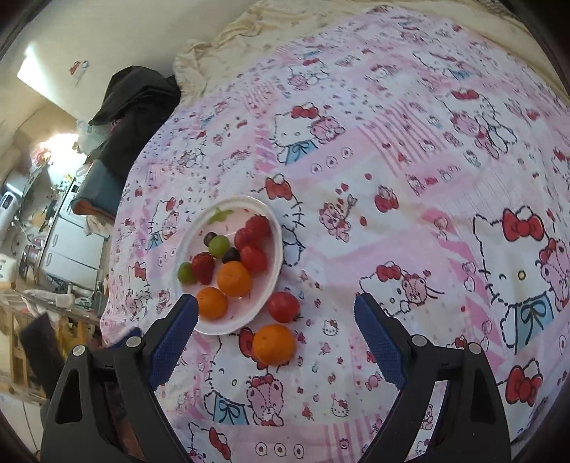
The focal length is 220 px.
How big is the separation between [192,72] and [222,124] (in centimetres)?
87.5

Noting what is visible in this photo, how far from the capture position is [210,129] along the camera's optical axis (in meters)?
0.490

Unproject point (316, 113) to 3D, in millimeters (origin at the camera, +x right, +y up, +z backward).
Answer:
(66, 198, -309)

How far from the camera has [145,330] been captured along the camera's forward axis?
31.2cm

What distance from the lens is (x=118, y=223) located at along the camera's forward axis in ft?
1.548

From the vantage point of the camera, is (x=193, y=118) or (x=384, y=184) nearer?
(x=384, y=184)

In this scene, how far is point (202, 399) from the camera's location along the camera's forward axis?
20.7 cm

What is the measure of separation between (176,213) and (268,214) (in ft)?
0.732

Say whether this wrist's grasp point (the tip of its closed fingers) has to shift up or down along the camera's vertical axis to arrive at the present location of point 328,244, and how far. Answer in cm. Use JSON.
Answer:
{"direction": "up", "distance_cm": 2.8}

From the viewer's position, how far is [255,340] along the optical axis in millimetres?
206

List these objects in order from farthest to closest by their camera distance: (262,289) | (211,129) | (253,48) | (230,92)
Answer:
1. (253,48)
2. (230,92)
3. (211,129)
4. (262,289)

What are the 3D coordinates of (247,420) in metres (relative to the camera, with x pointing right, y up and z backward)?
(-0.032, -0.205, -0.179)

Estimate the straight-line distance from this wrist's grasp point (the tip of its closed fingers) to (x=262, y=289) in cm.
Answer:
13.5

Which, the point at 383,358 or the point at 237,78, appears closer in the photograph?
the point at 383,358

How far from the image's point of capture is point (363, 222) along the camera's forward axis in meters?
0.219

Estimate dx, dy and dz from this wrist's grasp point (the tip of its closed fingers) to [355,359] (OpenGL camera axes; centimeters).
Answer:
(7.0, -7.3, -3.6)

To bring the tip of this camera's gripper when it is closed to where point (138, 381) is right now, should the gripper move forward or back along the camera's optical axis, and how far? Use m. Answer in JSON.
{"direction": "back", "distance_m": 0.082}

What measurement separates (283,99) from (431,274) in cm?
39.4

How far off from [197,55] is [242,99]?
3.137 feet

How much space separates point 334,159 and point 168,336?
0.257 meters

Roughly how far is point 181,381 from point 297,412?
19.1 centimetres

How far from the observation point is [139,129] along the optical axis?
0.772 m

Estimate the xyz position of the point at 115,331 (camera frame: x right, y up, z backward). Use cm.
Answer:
(-35.9, -21.1, -36.1)

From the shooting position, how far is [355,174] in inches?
9.23

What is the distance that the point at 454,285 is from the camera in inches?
5.37

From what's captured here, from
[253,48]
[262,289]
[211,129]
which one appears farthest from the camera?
[253,48]
